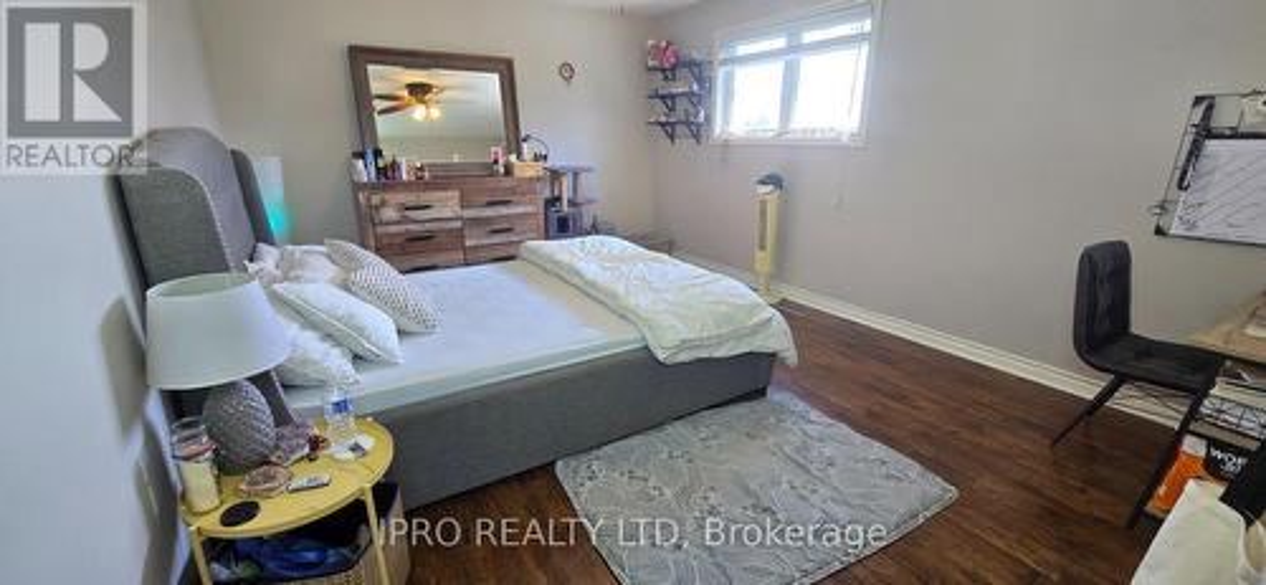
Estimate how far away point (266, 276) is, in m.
1.973
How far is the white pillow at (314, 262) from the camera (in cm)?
216.0
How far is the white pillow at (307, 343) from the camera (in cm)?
160.9
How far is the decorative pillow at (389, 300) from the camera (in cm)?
200.2
